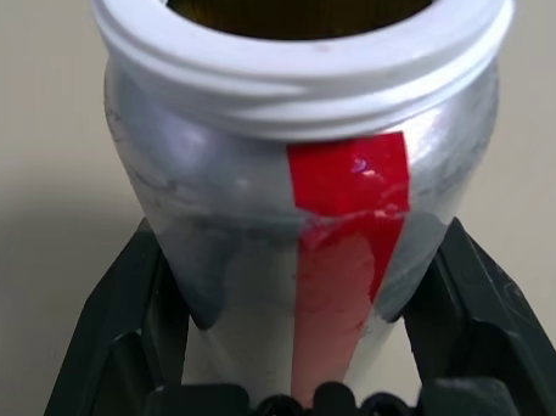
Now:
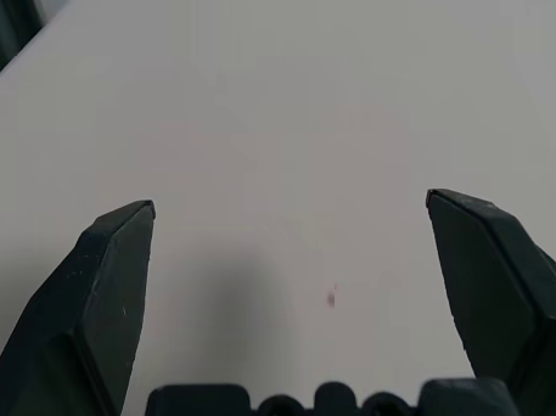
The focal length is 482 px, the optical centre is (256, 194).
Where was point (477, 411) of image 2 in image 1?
on the gripper
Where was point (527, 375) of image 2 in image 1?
on the gripper
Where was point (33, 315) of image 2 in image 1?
on the gripper
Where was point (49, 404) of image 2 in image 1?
on the gripper
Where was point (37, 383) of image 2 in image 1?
on the gripper
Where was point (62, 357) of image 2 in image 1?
on the gripper
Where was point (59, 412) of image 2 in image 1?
on the gripper
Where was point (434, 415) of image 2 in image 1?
on the gripper
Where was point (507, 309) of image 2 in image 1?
on the gripper
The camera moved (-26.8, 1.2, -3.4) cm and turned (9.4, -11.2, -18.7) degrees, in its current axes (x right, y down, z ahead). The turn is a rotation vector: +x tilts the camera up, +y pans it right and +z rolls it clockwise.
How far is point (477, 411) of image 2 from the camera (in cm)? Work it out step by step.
Same point in image 1: it moves with the camera, so can't triangulate
Estimated depth ≈ 6.1 cm
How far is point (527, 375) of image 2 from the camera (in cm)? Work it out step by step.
Same point in image 1: it moves with the camera, so can't triangulate
Estimated depth ≈ 8.3 cm
